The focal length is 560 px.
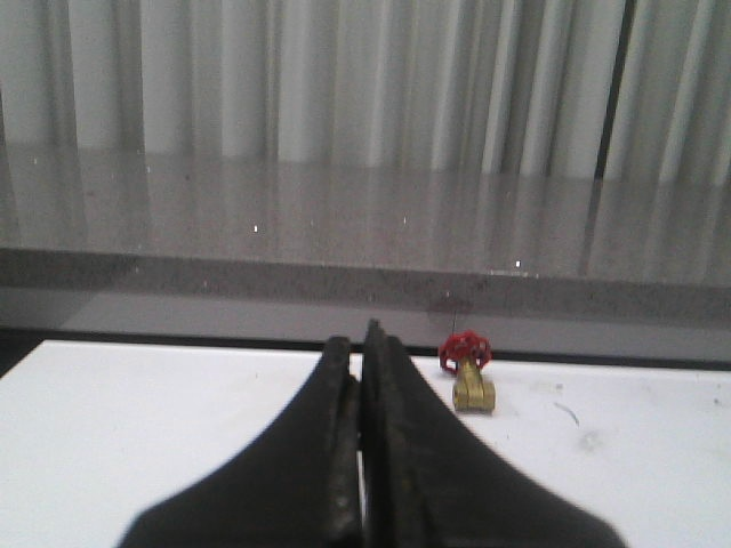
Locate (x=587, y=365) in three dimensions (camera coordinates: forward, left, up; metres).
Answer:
(0.591, -0.232, -0.123)

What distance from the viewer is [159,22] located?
107.8 cm

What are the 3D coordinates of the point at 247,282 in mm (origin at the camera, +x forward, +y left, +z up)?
(576, 123, -35)

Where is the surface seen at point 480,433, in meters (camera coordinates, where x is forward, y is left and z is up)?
(0.469, -0.095, -0.154)

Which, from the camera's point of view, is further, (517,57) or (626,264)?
(517,57)

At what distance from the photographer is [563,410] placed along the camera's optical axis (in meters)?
0.51

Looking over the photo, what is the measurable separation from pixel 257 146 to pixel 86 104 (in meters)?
0.34

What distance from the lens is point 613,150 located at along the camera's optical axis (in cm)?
117.0

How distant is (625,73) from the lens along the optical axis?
112.0 centimetres

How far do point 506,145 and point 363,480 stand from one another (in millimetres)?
1153

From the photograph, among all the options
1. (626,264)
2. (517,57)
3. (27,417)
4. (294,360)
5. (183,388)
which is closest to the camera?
(27,417)

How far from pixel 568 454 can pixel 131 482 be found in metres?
0.33

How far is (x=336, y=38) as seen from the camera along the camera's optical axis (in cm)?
113.4

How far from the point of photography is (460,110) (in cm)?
115.3

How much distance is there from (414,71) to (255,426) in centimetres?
87.3

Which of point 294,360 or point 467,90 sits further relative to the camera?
point 467,90

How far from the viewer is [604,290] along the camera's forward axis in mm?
572

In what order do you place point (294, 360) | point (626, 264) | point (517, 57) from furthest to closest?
1. point (517, 57)
2. point (626, 264)
3. point (294, 360)

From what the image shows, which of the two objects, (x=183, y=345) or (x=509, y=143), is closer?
(x=183, y=345)

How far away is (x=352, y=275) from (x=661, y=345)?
335 mm

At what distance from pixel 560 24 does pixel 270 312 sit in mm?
862

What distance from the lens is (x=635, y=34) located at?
1099 millimetres

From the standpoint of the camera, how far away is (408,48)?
1131 millimetres
